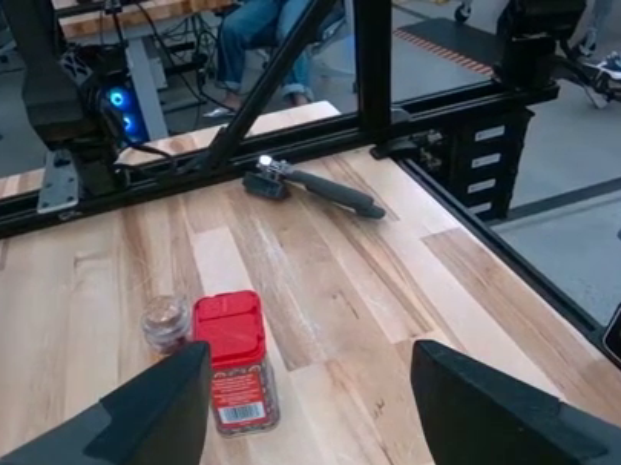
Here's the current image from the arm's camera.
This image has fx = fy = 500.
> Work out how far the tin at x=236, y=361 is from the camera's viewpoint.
31 centimetres
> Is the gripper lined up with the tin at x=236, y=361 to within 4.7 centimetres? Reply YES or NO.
NO
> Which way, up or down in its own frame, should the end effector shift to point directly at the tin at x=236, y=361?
down
